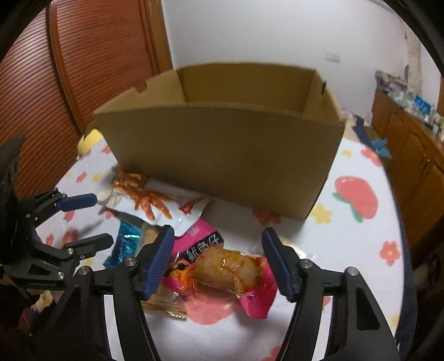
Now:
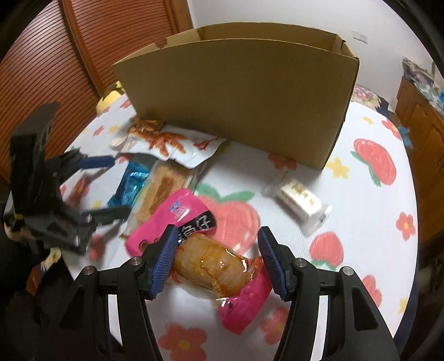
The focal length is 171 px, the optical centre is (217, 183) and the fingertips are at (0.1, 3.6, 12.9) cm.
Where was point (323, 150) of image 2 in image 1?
[307, 201]
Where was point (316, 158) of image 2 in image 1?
[300, 208]
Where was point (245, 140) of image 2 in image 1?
[230, 196]
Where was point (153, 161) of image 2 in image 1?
[140, 223]
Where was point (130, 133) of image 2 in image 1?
[114, 187]
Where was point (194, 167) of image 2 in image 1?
[181, 235]
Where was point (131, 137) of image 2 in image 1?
[116, 192]
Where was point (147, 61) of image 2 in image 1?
[129, 115]
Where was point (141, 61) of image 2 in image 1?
[123, 115]
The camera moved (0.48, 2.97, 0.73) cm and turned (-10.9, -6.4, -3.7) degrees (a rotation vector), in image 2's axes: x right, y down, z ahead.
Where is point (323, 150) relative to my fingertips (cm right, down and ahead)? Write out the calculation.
In image 1: (307, 201)
Lens distortion: too large to triangulate
Estimated depth ≈ 13.4 cm
Right of the camera ≈ 9.8 cm
Down from the camera ≈ -3.1 cm
Offset = (right, down, depth) − fingertips = (9.8, -3.1, 13.4) − (0.1, 3.6, 12.9) = (9.7, -6.7, 0.5) cm
Is that point where the fingertips would close? no
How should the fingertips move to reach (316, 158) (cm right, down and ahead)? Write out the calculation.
In image 1: (300, 208)
Lens distortion: too large to triangulate
Estimated depth ≈ 14.7 cm
Right of the camera ≈ 9.7 cm
Down from the camera ≈ -2.5 cm
Offset = (right, down, depth) − fingertips = (9.7, -2.5, 14.7) − (0.1, 3.6, 12.9) = (9.6, -6.1, 1.8) cm
Is that point where the fingertips would close? no
